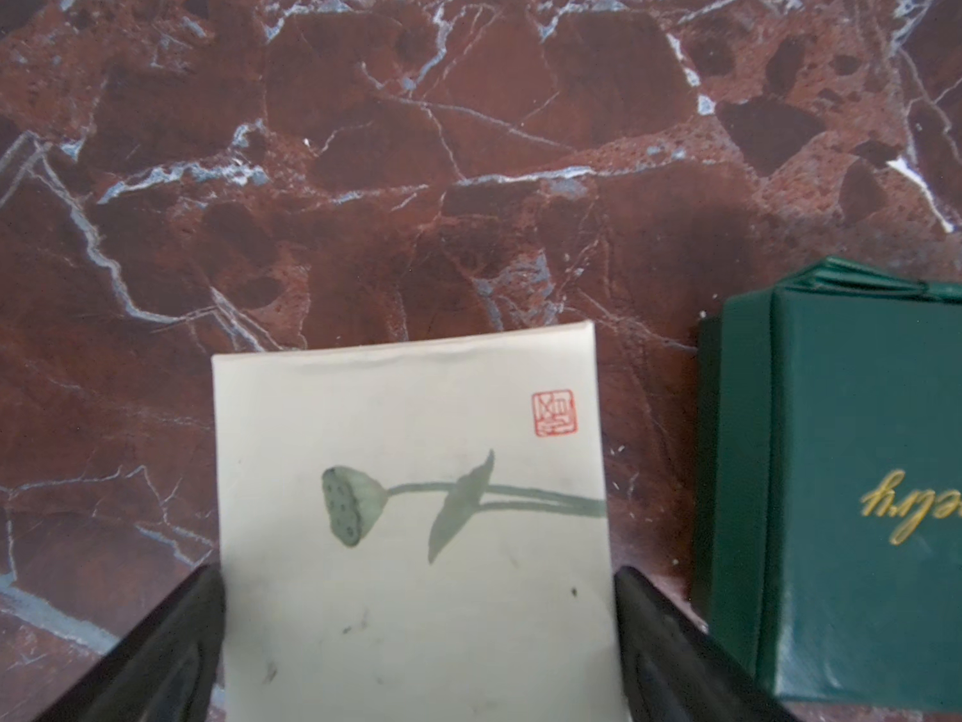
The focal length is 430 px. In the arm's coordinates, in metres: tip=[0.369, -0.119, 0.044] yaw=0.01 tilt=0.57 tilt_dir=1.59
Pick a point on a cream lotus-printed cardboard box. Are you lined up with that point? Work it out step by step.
Cream lotus-printed cardboard box: pixel (410, 476)
Spot straight below the gripper: (422, 592)
Offset right in the image: about -0.003 m
Offset up in the image: about 0.024 m
Image right, in the arm's axes = (cos(yaw), sin(yaw)) = (cos(0.01), sin(0.01)) = (1.000, 0.010)
Image up, in the arm's axes = (-sin(yaw), cos(yaw)) = (-0.010, 1.000)
Move = offset right * image right + offset up * image up = -0.003 * (1.000, 0.010) + 0.024 * (-0.010, 1.000) = (-0.003, 0.024) m
New position = tip + move = (0.369, -0.119) + (-0.003, 0.024) = (0.366, -0.095) m
Distance to move = sqrt((-0.003)^2 + 0.024^2) = 0.024 m
Lined up (within 0.02 m)? 0.024 >= 0.02, so no
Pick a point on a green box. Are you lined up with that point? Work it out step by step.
Green box: pixel (867, 594)
Spot straight below the gripper: (422, 592)
Offset right in the image: about 0.096 m
Offset up in the image: about 0.000 m
Image right, in the arm's axes = (cos(yaw), sin(yaw)) = (cos(0.01), sin(0.01)) = (1.000, 0.010)
Image up, in the arm's axes = (-sin(yaw), cos(yaw)) = (-0.010, 1.000)
Move = offset right * image right + offset up * image up = 0.096 * (1.000, 0.010) + 0.000 * (-0.010, 1.000) = (0.096, 0.001) m
New position = tip + move = (0.369, -0.119) + (0.096, 0.001) = (0.465, -0.118) m
Distance to move = sqrt(0.096^2 + 0.001^2) = 0.096 m
Lined up (within 0.02 m)? 0.096 >= 0.02, so no
